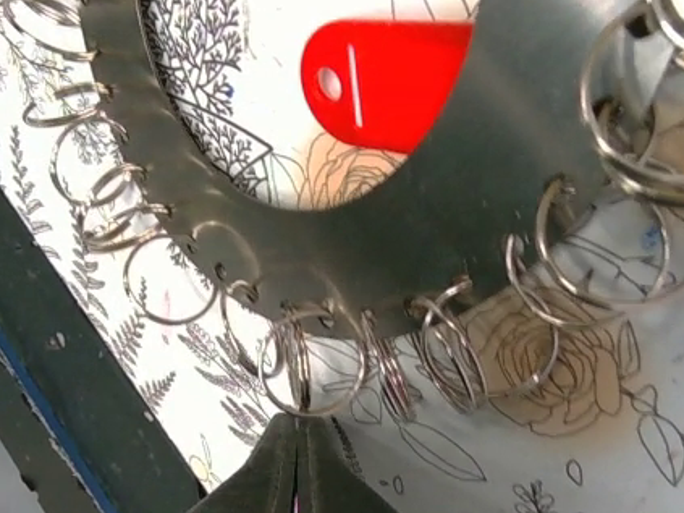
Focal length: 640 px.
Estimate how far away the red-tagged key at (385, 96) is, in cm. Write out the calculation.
True size ≈ 2.1 cm
Edges: (385, 149), (387, 21)
Size in the image = √((387 − 385)² + (149 − 21)²) = 128 px
Distance from the camera = focal length × true size ÷ size in the image = 640 × 2.1 ÷ 128 = 10.5 cm
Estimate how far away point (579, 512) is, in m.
0.113
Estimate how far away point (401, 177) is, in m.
0.111
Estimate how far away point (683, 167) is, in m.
0.087
